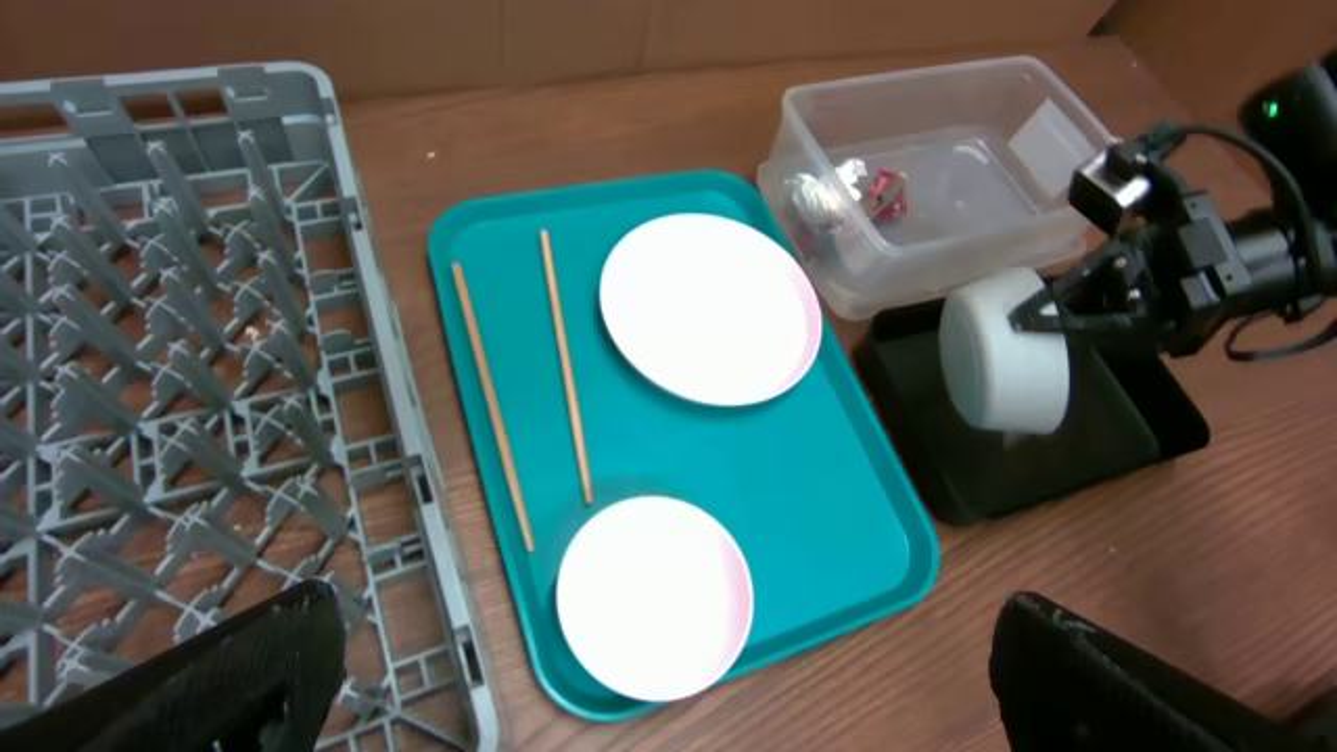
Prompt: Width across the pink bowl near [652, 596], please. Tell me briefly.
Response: Looks like 122 millimetres.

